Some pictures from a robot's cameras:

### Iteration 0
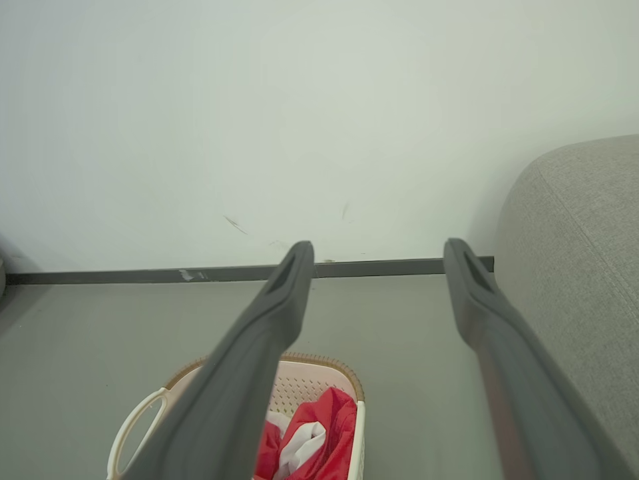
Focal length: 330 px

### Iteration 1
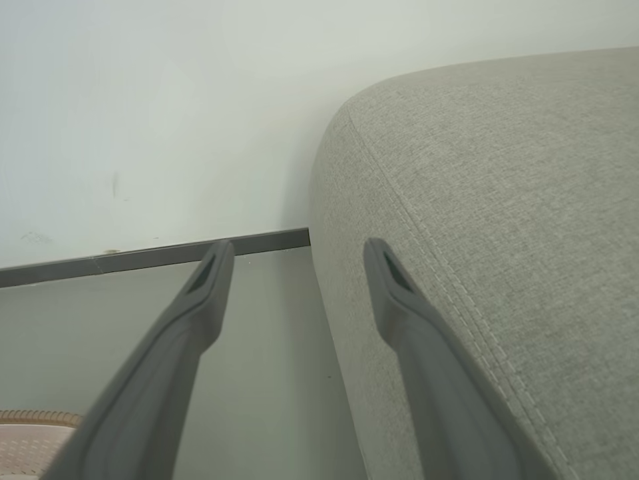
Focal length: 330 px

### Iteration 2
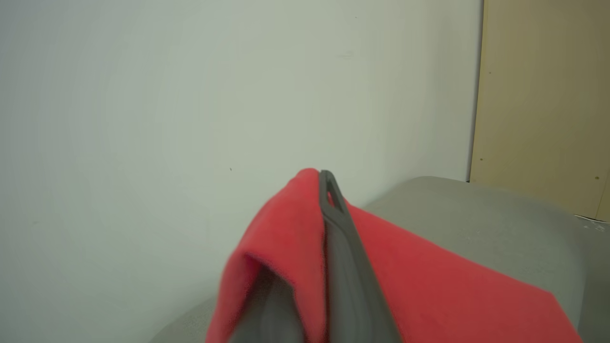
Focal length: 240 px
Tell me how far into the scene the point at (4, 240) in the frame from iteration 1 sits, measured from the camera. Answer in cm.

Estimated at 47 centimetres.

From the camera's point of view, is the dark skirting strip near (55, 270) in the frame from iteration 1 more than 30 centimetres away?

yes

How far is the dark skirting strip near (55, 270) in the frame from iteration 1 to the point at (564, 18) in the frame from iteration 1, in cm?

Roughly 82 centimetres.

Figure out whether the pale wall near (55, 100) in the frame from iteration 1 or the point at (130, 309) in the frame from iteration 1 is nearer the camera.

It looks like the pale wall near (55, 100) in the frame from iteration 1 is nearer.

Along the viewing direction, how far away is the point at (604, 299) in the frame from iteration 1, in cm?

Depth: 14 centimetres.

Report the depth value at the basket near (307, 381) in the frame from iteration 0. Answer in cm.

48 centimetres, roughly.

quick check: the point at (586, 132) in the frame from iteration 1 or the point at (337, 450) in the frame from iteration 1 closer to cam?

The point at (586, 132) in the frame from iteration 1 is nearer the lens.

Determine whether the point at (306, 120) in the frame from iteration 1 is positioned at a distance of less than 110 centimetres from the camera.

yes

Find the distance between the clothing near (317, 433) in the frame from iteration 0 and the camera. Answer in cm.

The depth is 40 centimetres.

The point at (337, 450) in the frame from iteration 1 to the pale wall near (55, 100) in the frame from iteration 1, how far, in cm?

Somewhere around 53 centimetres.

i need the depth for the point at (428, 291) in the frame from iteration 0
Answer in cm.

The point at (428, 291) in the frame from iteration 0 sits about 67 centimetres away.

